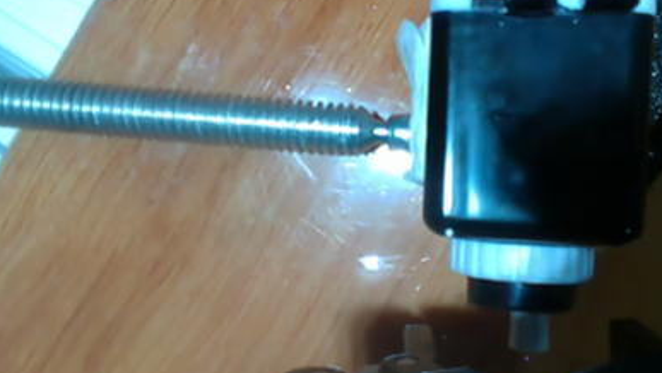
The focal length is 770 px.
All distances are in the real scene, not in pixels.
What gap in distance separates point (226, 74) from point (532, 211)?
0.413 feet

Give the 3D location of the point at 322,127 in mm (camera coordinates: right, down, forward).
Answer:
(-2, -17, 216)

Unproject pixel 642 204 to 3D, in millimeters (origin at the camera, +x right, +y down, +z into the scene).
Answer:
(61, 4, 148)

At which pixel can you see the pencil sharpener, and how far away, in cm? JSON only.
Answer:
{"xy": [532, 108], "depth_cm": 14.9}

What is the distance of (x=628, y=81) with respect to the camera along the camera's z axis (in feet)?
0.478

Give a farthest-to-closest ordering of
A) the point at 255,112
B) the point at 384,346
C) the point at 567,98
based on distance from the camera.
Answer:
the point at 384,346 > the point at 255,112 > the point at 567,98

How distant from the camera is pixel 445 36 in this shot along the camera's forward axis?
0.498 ft

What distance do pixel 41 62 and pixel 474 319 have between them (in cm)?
15.9

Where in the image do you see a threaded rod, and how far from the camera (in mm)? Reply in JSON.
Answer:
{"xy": [124, 110], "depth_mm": 226}

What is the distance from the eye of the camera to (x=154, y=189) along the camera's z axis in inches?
9.83

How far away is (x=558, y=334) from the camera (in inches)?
9.14

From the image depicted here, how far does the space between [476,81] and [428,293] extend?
0.103 meters

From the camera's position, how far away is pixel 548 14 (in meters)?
0.147

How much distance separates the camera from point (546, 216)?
0.491ft

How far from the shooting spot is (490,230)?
15.2 centimetres

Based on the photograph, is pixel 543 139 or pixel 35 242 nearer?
pixel 543 139

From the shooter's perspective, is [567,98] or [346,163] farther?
[346,163]

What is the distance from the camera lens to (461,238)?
0.524 feet

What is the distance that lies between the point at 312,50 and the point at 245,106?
0.033 m
